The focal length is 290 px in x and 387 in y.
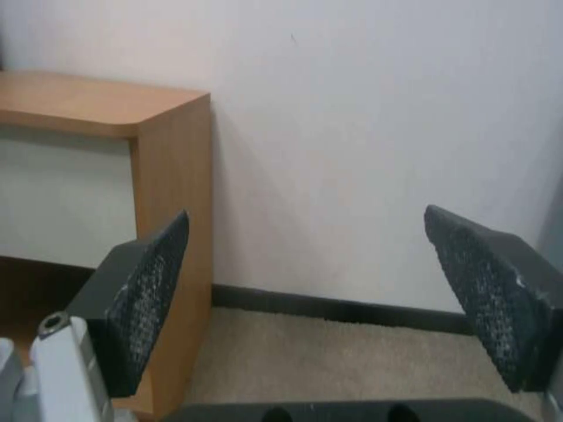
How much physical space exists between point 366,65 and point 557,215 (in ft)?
1.843

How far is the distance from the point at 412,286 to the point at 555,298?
77.7 centimetres

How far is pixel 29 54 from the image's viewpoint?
63.8 cm

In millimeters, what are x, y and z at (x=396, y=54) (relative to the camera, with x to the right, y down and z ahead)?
(251, -256, 618)

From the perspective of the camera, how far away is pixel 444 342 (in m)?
0.780

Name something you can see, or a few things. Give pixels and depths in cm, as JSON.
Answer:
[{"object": "wall", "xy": [351, 146], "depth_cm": 67.6}]

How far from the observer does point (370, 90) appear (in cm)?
64.0

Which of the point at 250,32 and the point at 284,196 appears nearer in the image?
the point at 250,32

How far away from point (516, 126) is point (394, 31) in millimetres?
338

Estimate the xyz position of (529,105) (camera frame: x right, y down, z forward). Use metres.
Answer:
(0.565, -0.181, 0.641)

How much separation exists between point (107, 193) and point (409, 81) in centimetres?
61.1

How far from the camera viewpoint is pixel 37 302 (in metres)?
0.652

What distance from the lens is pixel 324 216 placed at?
0.727 m

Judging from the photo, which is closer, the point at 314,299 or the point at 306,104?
the point at 306,104

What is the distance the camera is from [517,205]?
711 millimetres

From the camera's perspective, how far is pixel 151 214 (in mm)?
402

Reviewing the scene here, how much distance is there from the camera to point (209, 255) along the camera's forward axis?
73.7 centimetres
